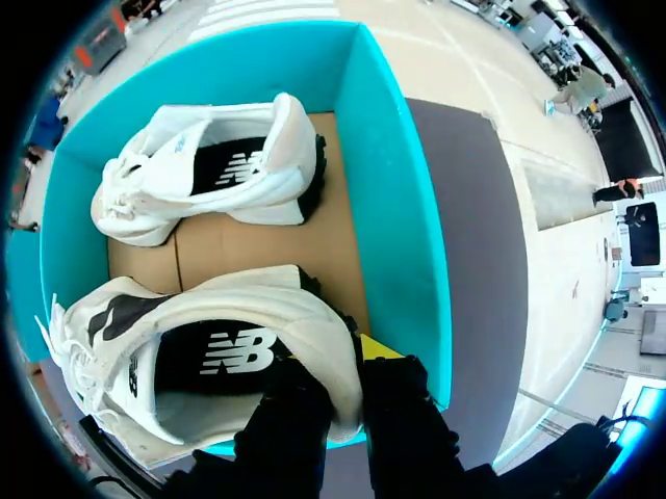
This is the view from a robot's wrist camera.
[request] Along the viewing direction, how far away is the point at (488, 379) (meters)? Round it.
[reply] The depth is 0.28 m.
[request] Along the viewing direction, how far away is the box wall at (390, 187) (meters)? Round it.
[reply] The depth is 0.14 m.
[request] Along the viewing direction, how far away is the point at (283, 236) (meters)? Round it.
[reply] The depth is 0.22 m.
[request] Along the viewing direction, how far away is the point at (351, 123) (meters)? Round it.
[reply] The depth is 0.18 m.
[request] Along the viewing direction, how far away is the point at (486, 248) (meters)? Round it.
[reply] The depth is 0.28 m.
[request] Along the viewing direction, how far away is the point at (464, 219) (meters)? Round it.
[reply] The depth is 0.27 m.
